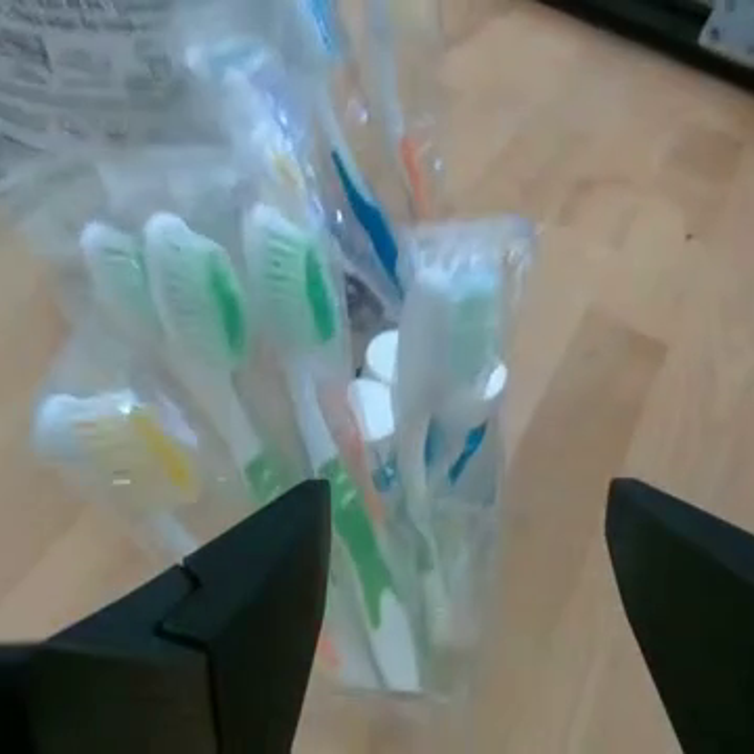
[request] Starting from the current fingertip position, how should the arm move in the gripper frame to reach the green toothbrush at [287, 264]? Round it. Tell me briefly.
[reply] About 3cm to the left, 3cm up and 3cm forward.
